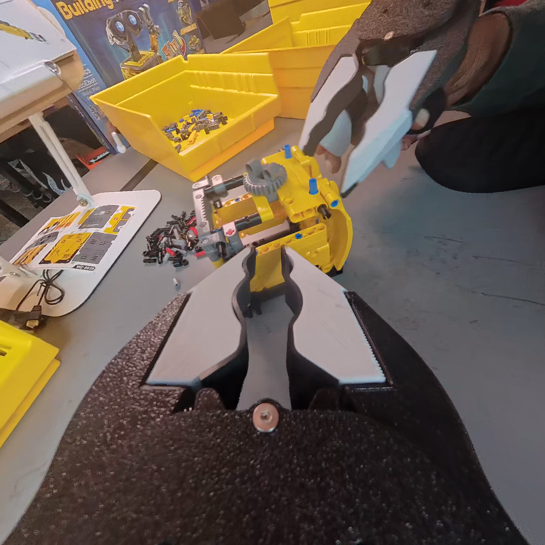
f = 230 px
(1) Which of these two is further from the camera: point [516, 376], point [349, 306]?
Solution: point [516, 376]
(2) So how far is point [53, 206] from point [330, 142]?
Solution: 0.510 metres
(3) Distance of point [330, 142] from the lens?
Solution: 0.212 metres
